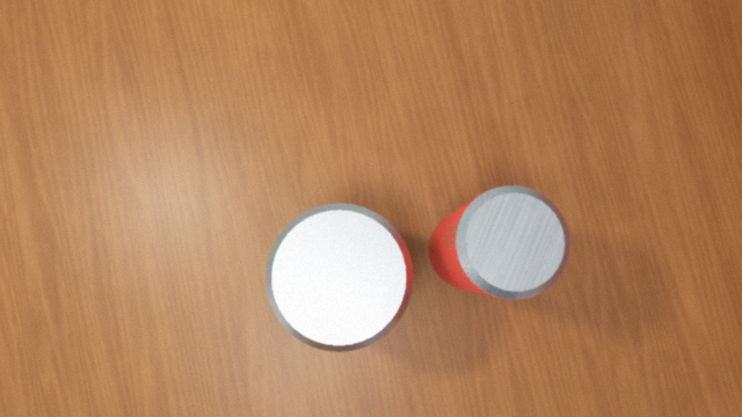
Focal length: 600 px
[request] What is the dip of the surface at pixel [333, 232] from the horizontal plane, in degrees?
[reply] 0°
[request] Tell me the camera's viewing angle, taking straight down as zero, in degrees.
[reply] 6°
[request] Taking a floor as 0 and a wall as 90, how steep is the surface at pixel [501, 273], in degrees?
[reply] 0°
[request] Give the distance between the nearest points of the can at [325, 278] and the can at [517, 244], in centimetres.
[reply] 2.0 cm
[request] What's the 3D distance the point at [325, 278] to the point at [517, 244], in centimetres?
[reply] 9.4 cm
